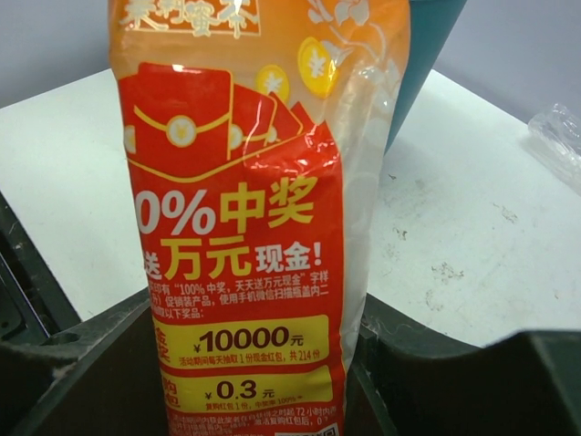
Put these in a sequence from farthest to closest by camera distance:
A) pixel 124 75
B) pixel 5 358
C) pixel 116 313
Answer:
1. pixel 116 313
2. pixel 124 75
3. pixel 5 358

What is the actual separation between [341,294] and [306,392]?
2.0 cm

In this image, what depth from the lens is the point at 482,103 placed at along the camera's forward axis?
691 mm

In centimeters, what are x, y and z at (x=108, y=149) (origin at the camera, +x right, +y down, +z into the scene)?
(-25.0, -9.4, 52.6)

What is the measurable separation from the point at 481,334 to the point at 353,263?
1.397 feet

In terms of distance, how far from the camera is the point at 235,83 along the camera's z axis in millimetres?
61

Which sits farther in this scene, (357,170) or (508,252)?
(508,252)

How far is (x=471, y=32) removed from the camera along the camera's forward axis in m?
0.666

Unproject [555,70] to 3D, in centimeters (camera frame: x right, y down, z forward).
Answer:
(39.4, -21.9, 61.0)

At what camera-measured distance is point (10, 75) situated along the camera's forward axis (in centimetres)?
56.8

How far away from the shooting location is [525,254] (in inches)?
19.96

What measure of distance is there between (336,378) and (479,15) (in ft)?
2.393

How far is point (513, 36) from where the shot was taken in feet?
2.057

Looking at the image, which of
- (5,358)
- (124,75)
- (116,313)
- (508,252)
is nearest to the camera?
(5,358)

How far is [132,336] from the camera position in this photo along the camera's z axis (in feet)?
0.243

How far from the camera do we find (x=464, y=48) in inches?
27.10

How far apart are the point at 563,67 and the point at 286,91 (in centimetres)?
69.8

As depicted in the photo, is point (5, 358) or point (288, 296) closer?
point (5, 358)

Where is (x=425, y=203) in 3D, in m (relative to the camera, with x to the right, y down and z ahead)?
(0.178, -0.019, 0.537)

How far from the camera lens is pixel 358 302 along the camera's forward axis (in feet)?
0.248

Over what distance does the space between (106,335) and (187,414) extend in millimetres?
21

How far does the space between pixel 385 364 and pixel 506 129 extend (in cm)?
70.0

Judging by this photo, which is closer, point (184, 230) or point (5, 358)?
point (5, 358)
